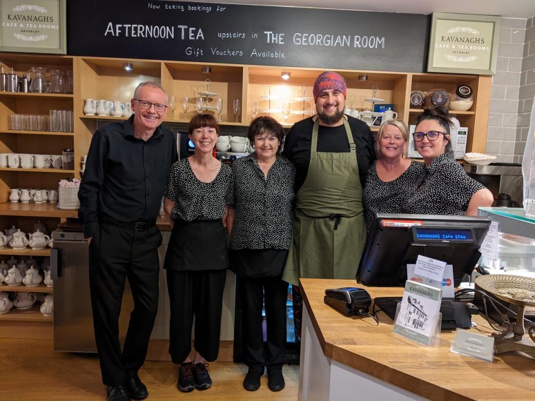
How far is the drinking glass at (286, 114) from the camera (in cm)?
351.0
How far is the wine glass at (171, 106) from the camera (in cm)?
338.1
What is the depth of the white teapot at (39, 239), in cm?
319.1
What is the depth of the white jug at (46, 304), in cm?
309.4
